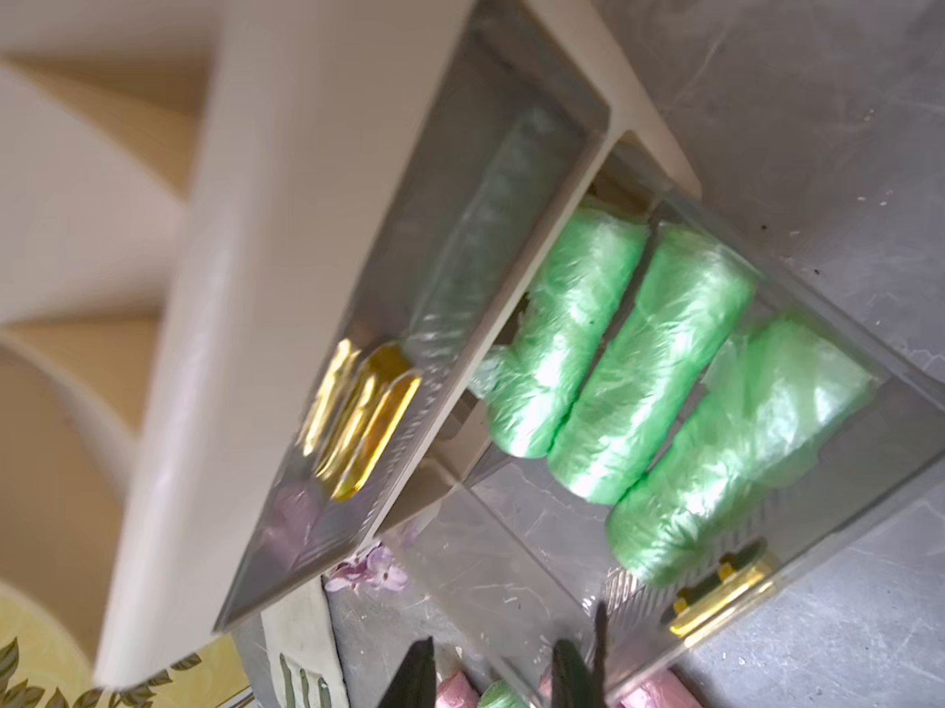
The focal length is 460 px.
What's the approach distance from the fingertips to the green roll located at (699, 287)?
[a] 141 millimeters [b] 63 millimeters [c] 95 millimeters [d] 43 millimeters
[c]
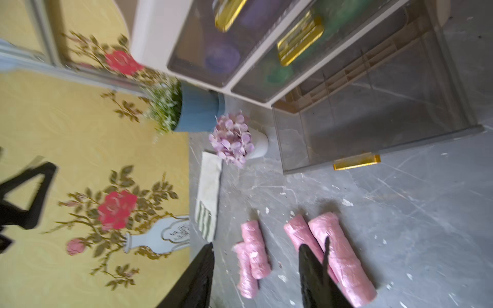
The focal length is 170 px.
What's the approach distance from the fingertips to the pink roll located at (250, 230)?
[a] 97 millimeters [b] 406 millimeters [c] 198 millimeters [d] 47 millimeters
[c]
